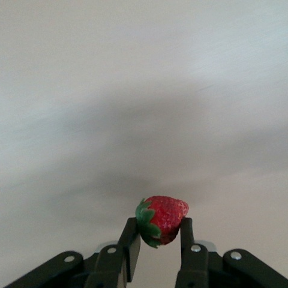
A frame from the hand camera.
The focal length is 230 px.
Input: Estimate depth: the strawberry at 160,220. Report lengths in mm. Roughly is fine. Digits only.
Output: 142
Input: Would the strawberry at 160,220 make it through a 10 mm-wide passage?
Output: No.
